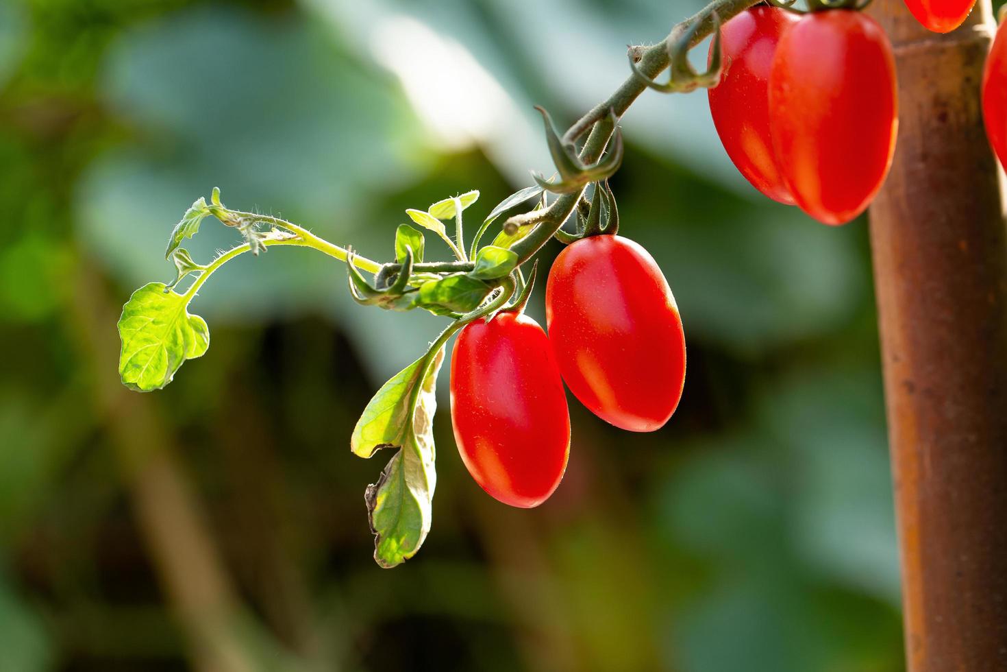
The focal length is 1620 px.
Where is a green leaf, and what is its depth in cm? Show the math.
Position in the image: (408, 463)
Edges: (392, 566), (410, 365)
Span in the image = √((410 − 392)² + (566 − 365)²) = 202 px
Real span ≈ 4.1 cm
Depth = focal length × real span / span in the image = 1620 × 4.1 / 202 = 32.9 cm
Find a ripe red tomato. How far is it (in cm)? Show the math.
Position in the image: (834, 112)
Edges: (834, 223), (836, 9)
Span in the image = √((836 − 834)² + (223 − 9)²) = 214 px
Real span ≈ 3.8 cm
Depth = focal length × real span / span in the image = 1620 × 3.8 / 214 = 28.8 cm
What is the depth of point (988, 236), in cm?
36.7
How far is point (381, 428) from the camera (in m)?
0.328
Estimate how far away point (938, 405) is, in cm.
37.1
